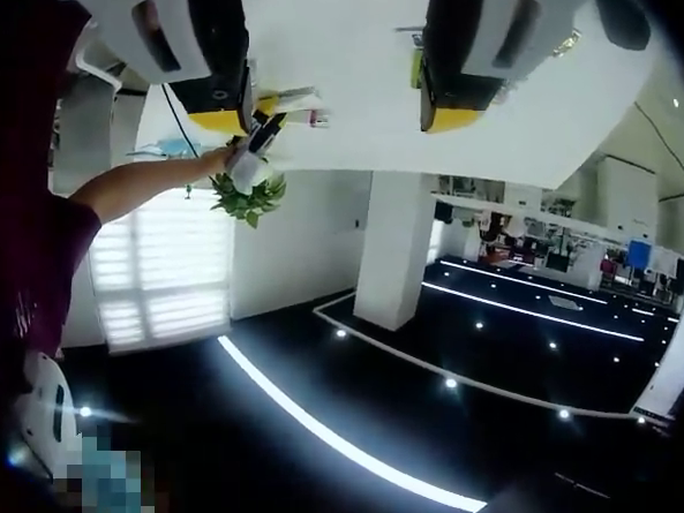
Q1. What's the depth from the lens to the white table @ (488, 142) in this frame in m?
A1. 0.48 m

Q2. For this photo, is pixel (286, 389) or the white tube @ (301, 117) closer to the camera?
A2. the white tube @ (301, 117)

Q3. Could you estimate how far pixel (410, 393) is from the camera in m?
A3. 2.32 m

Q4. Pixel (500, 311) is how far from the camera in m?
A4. 4.14 m

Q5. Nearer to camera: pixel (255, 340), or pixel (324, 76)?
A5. pixel (324, 76)

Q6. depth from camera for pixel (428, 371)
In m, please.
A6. 2.63 m

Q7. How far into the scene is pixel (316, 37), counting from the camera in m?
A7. 0.21 m

